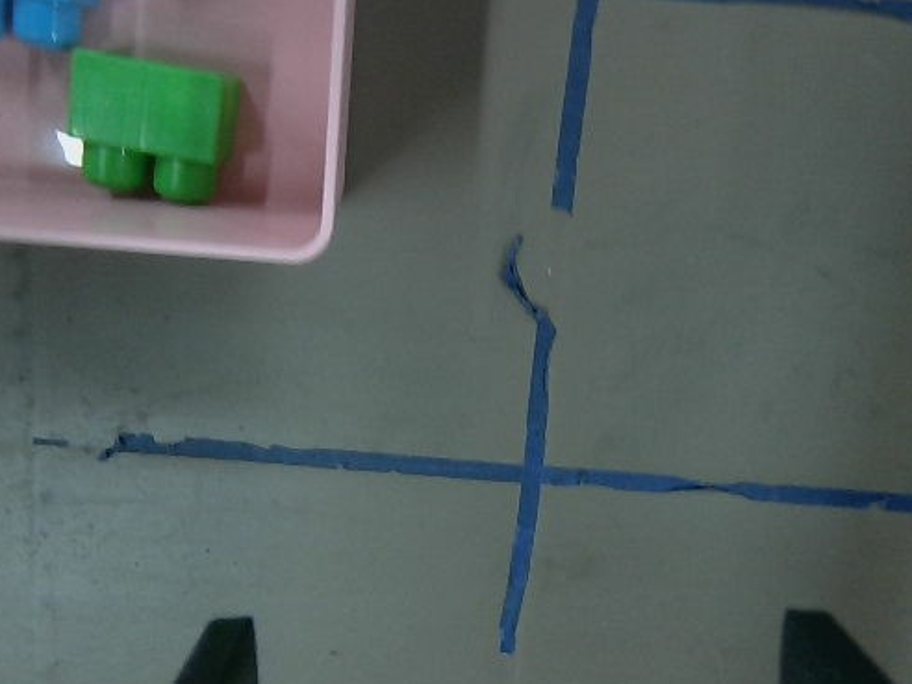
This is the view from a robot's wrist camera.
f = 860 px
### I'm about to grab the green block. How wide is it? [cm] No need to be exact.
7cm

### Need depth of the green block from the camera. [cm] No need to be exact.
36cm

